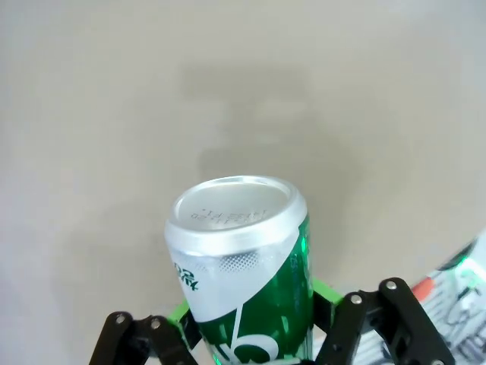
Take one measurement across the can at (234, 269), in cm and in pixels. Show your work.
Actual size ≈ 4.9 cm
Endpoints: (176, 273), (309, 266)
Size in pixels = √((309 − 176)² + (273 − 266)²) = 133 px
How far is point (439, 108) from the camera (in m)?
0.188
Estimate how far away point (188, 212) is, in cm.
9.7
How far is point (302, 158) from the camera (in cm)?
18.8
